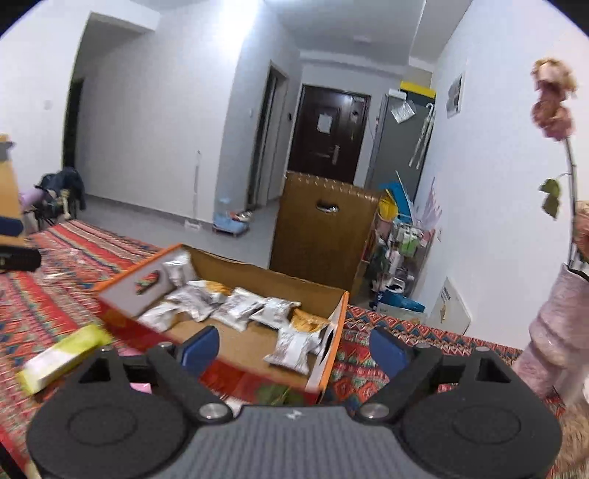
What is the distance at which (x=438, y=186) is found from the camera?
5.930 ft

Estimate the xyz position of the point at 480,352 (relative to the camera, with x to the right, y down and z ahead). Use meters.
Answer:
(0.064, 0.030, 0.075)

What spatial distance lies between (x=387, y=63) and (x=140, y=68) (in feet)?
11.581

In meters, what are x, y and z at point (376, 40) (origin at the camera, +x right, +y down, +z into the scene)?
(1.052, -2.938, 2.555)

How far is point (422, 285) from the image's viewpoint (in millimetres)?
1681

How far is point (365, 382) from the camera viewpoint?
0.355m

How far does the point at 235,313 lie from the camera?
1.397ft

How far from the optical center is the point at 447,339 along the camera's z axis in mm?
478

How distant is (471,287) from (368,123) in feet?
12.601

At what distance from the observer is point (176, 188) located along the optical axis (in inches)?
108.06

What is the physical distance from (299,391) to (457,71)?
7.886 ft

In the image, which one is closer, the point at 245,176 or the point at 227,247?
the point at 227,247

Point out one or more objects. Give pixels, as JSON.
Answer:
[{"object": "yellow-green pack", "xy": [63, 359]}]

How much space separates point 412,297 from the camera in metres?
1.851

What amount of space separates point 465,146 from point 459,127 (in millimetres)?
264

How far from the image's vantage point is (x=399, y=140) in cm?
243.5

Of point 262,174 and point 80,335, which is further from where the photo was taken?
point 262,174
